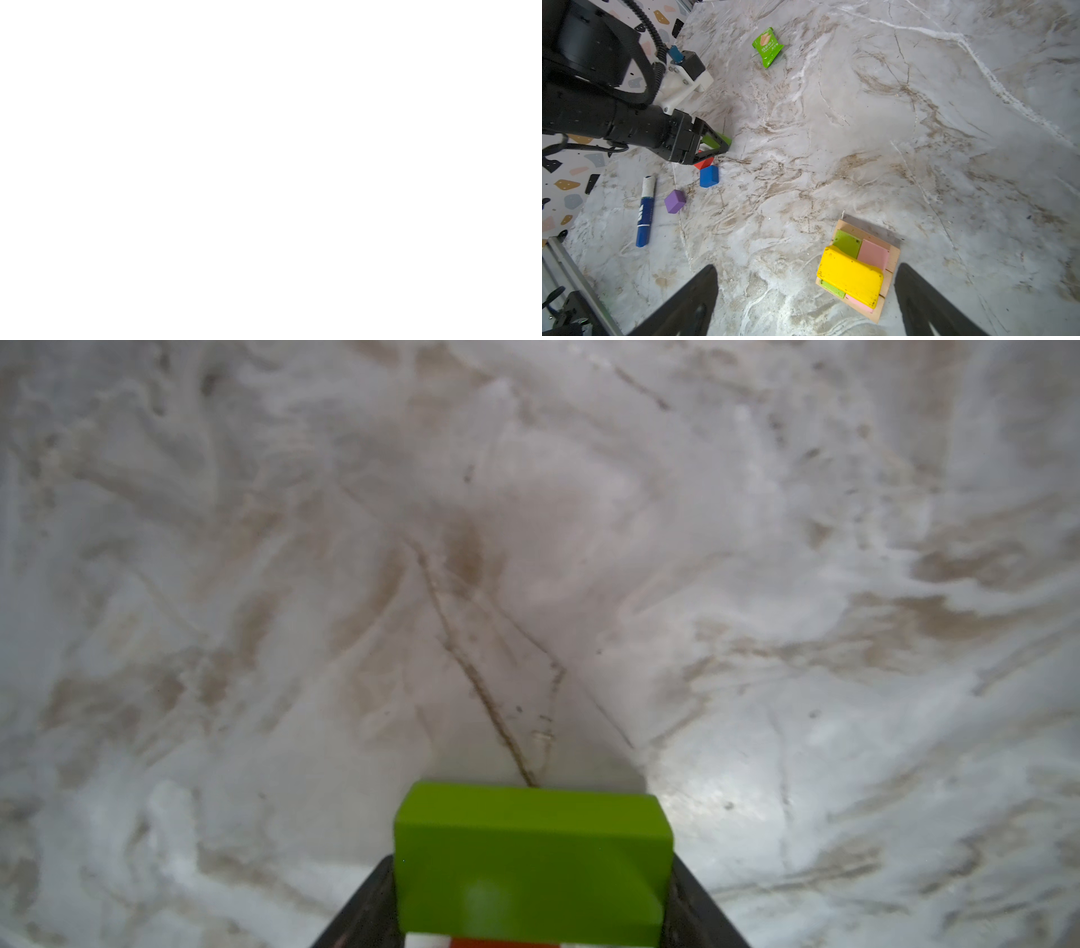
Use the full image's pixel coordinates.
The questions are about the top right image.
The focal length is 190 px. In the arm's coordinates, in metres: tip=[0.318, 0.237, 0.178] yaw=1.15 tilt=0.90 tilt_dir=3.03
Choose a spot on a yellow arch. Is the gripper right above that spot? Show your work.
Yellow arch: at (850, 276)
Going straight down, the gripper lands at: (842, 259)
Offset right in the image ≈ 0.006 m
Offset up in the image ≈ -0.014 m
Image right, in the arm's axes = (cos(yaw), sin(yaw)) = (cos(1.15), sin(1.15)) = (0.408, 0.913)
Image up, in the arm's axes = (-sin(yaw), cos(yaw)) = (-0.913, 0.408)
Move = offset right × image right + offset up × image up = 0.006 × (0.408, 0.913) + (-0.014) × (-0.913, 0.408) = (0.015, 0.000) m
Goal = tip + move = (0.318, 0.237) + (0.015, 0.000) = (0.333, 0.237) m
Distance to move = √(0.015² + 0.000²) = 0.015 m
Lined up (within 0.02 m)? 0.015 < 0.02, so yes
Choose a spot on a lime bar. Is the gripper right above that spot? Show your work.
Lime bar: at (846, 243)
Going straight down, the gripper lands at: (842, 259)
Offset right in the image ≈ 0.000 m
Offset up in the image ≈ 0.014 m
Image right, in the arm's axes = (cos(yaw), sin(yaw)) = (cos(1.15), sin(1.15)) = (0.408, 0.913)
Image up, in the arm's axes = (-sin(yaw), cos(yaw)) = (-0.913, 0.408)
Move = offset right × image right + offset up × image up = 0.000 × (0.408, 0.913) + 0.014 × (-0.913, 0.408) = (-0.013, 0.006) m
Goal = tip + move = (0.318, 0.237) + (-0.013, 0.006) = (0.305, 0.243) m
Distance to move = √((-0.013)² + 0.006²) = 0.014 m
Lined up (within 0.02 m)? 0.014 < 0.02, so yes
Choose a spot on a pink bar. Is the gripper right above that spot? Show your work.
Pink bar: at (873, 254)
Going straight down, the gripper lands at: (842, 259)
Offset right in the image ≈ 0.027 m
Offset up in the image ≈ 0.003 m
Image right, in the arm's axes = (cos(yaw), sin(yaw)) = (cos(1.15), sin(1.15)) = (0.408, 0.913)
Image up, in the arm's axes = (-sin(yaw), cos(yaw)) = (-0.913, 0.408)
Move = offset right × image right + offset up × image up = 0.027 × (0.408, 0.913) + 0.003 × (-0.913, 0.408) = (0.008, 0.026) m
Goal = tip + move = (0.318, 0.237) + (0.008, 0.026) = (0.326, 0.263) m
Distance to move = √(0.008² + 0.026²) = 0.027 m
Lined up (within 0.02 m)? 0.027 ≥ 0.02, so no
